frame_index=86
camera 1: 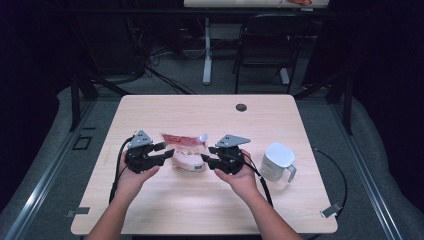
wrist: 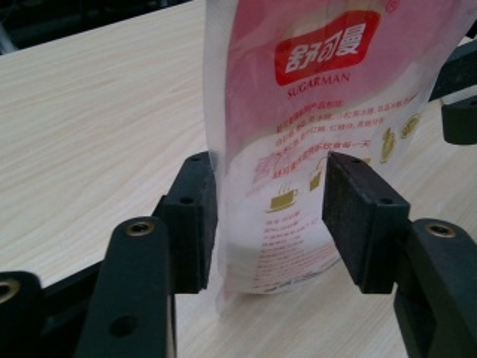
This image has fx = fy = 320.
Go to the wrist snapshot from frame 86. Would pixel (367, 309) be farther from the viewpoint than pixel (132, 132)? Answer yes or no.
no
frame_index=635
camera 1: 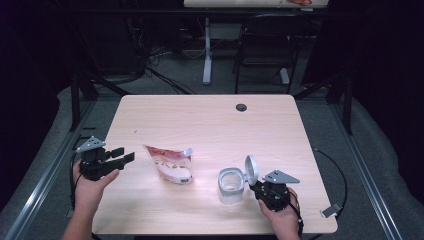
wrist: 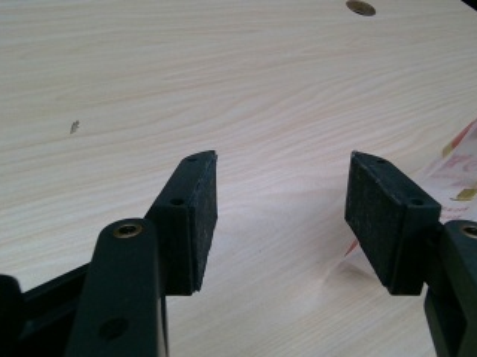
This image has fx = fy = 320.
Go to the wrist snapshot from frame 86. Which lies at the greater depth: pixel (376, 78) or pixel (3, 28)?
pixel (3, 28)
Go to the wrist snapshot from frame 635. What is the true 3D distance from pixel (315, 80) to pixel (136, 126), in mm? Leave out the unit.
204
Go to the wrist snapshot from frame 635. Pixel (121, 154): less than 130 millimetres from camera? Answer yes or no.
no
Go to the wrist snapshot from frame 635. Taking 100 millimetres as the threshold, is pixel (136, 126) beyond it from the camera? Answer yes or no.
yes
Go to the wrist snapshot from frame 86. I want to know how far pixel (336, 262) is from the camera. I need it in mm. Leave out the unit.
231
